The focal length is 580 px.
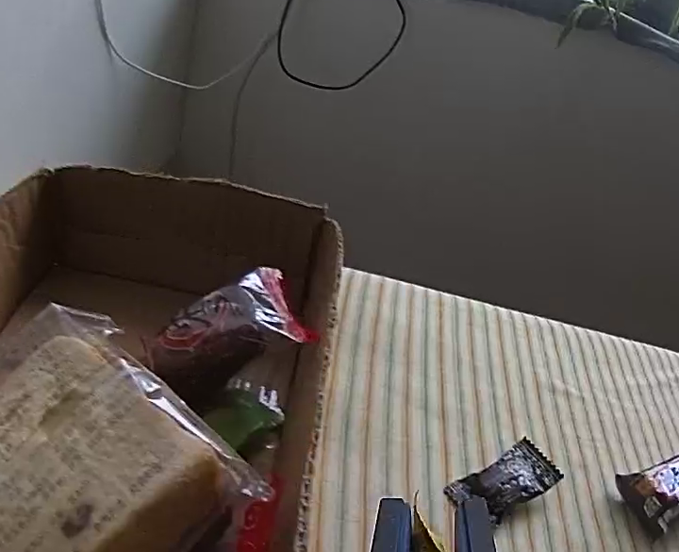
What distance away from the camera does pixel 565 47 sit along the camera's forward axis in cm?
60.5

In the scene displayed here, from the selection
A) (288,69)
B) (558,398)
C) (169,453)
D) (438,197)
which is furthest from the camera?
(438,197)

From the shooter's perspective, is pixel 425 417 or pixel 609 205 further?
pixel 609 205

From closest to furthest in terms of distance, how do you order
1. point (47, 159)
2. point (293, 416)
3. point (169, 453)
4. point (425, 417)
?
point (169, 453), point (293, 416), point (425, 417), point (47, 159)

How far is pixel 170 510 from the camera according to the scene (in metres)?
0.149

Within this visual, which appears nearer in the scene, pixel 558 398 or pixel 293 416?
pixel 293 416

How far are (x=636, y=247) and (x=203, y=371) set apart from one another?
68.3 cm

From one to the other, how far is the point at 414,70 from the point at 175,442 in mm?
582

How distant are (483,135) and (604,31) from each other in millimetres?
197

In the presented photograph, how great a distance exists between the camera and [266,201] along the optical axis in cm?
28.4

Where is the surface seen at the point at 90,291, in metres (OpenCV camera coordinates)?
(-0.134, 0.004, 0.292)

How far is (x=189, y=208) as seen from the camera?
0.948 ft

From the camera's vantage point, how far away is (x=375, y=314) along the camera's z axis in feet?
1.062

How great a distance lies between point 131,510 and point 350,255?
645mm

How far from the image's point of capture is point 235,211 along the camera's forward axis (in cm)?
28.8

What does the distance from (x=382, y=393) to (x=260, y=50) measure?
0.504 metres

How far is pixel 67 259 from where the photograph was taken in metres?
0.303

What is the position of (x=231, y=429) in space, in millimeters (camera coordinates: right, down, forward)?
(-45, 61, 228)

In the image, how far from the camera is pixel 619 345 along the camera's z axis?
1.160ft

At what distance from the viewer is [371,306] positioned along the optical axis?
330 mm

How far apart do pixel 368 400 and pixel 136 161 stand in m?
0.447

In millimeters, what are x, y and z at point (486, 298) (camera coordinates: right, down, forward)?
(203, 30, 792)

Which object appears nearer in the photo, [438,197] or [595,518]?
[595,518]
